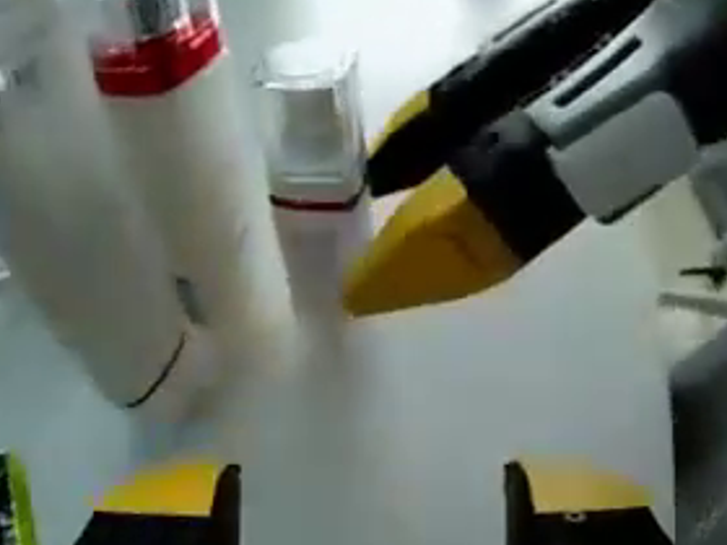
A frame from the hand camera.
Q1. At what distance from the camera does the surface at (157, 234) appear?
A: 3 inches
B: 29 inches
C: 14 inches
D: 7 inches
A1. D

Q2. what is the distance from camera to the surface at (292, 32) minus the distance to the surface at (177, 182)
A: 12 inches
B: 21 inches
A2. A

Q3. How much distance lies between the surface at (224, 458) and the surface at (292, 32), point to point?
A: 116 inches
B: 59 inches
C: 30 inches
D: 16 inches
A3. D

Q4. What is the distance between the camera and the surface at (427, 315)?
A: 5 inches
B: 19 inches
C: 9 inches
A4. C

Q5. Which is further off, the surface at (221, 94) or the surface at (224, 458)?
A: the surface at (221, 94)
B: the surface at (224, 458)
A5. B

